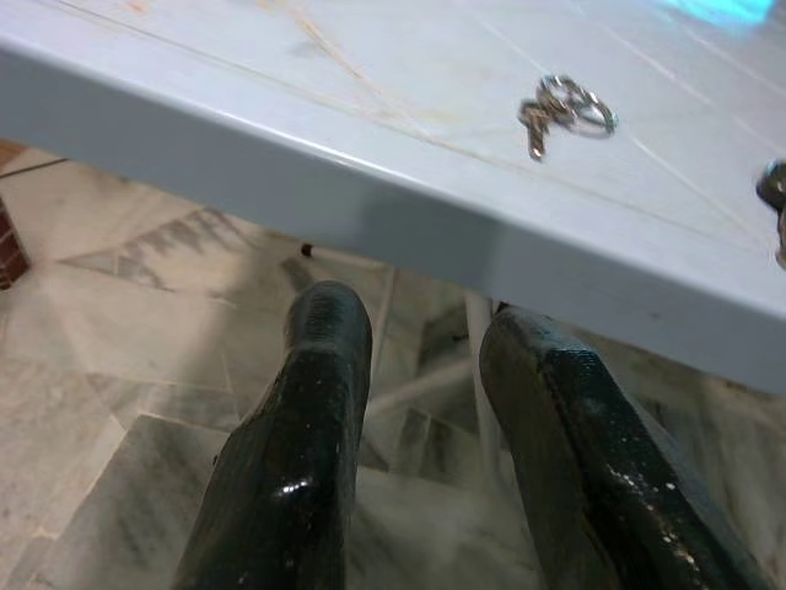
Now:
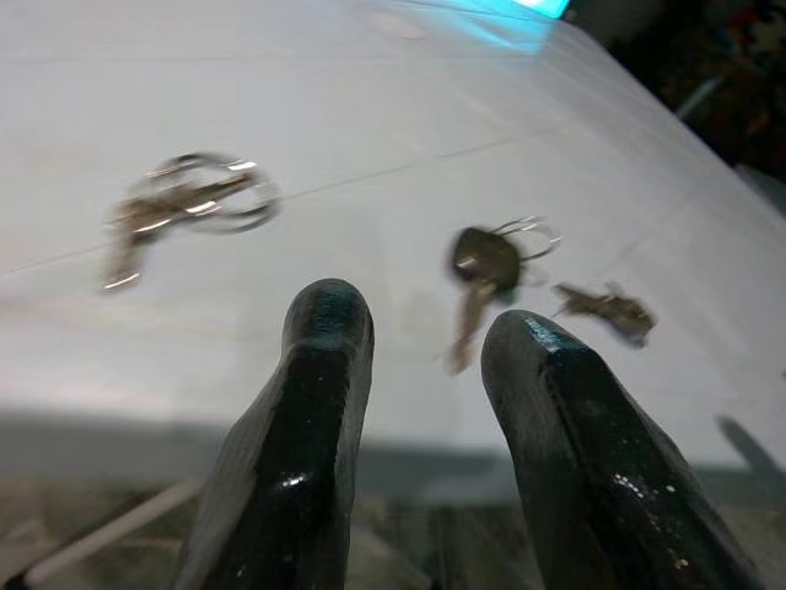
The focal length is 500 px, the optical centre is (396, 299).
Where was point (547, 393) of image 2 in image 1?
on the gripper
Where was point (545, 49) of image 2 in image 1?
out of view
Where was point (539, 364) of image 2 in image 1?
on the gripper
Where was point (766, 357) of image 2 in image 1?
out of view
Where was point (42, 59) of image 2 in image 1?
out of view
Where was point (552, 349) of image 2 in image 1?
on the gripper
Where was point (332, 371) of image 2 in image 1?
on the gripper
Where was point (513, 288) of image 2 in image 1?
out of view
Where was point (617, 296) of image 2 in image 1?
out of view
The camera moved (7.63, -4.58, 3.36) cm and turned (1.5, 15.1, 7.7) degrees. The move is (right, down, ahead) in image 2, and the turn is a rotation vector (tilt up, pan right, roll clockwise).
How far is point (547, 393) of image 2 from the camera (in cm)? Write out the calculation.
In image 1: it moves with the camera, so can't triangulate
Estimated depth ~ 7.2 cm
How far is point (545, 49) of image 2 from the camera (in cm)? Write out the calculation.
In image 1: out of view, so can't triangulate
Estimated depth ~ 77.8 cm
